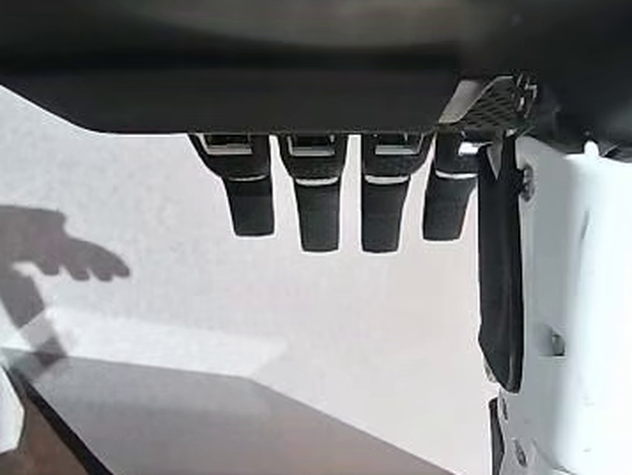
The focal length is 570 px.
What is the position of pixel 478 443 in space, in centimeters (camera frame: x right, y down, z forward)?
(28.9, 36.5, 96.5)

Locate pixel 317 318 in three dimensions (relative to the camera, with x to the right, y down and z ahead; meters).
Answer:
(0.004, 0.112, 0.779)

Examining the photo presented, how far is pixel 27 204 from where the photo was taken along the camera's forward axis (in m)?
0.583

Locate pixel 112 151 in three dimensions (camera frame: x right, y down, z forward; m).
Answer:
(-0.215, -0.090, 0.639)

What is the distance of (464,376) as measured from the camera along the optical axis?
3.144 feet

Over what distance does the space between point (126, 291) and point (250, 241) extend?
0.543 feet

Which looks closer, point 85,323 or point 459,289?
point 85,323

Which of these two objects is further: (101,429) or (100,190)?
(100,190)

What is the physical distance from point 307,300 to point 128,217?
25.5 cm

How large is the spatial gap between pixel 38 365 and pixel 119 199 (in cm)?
18.8

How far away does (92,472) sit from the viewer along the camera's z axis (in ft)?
0.970

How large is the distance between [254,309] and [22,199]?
280mm

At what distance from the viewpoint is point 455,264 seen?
96.5 centimetres

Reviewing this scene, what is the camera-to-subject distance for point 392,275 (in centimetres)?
87.1

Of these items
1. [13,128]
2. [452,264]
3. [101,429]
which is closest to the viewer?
[101,429]

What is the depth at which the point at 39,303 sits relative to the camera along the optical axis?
57.8cm

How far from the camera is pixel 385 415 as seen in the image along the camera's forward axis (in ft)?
2.751

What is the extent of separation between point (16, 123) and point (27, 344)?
8.41 inches

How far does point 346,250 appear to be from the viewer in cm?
82.1

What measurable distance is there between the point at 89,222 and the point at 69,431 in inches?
12.31

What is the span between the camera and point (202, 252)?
68.8 cm

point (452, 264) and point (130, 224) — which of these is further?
point (452, 264)

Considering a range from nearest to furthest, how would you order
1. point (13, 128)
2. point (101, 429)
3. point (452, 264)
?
point (101, 429) < point (13, 128) < point (452, 264)
